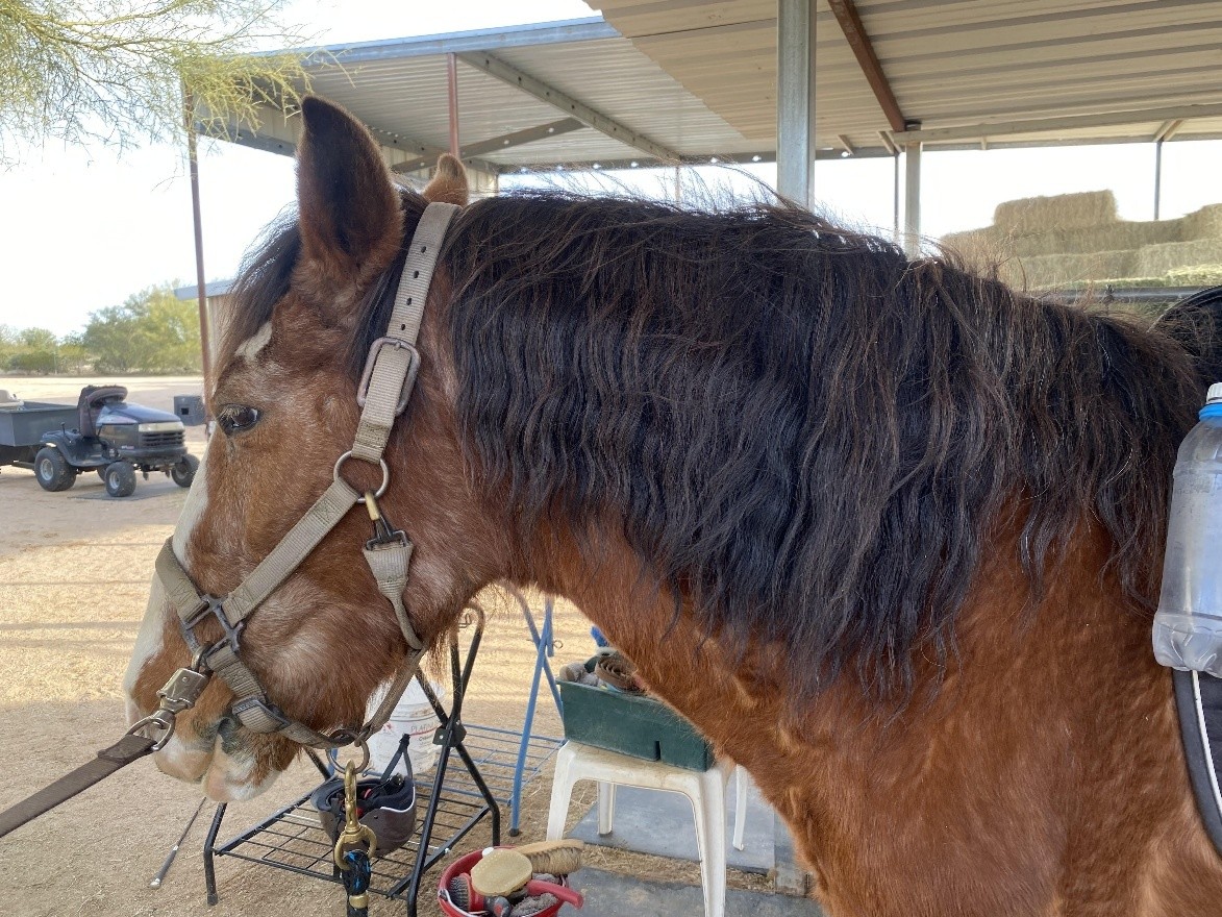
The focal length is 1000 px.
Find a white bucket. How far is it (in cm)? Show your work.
Pixel: (406, 724)
Opposite edges: (383, 769), (431, 683)
Size in pixels = √((431 − 383)² + (769 − 683)²) = 98 px
Physical size ≈ 23.1 cm
Depth = focal length × physical size ÷ size in pixels = 1000 × 23.1 ÷ 98 = 235.7 cm
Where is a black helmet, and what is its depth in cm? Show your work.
Pixel: (373, 806)
Opposite edges: (315, 807), (415, 804)
Size in pixels = √((415 − 315)² + (807 − 804)²) = 100 px
Physical size ≈ 20.1 cm
Depth = focal length × physical size ÷ size in pixels = 1000 × 20.1 ÷ 100 = 201.0 cm
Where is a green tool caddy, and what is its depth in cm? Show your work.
Pixel: (632, 725)
Opposite edges: (559, 696), (714, 757)
Size in pixels = √((714 − 559)² + (757 − 696)²) = 167 px
Physical size ≈ 32.0 cm
Depth = focal length × physical size ÷ size in pixels = 1000 × 32.0 ÷ 167 = 191.6 cm
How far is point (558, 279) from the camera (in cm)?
103.6
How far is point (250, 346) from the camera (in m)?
1.073
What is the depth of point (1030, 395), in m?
0.979
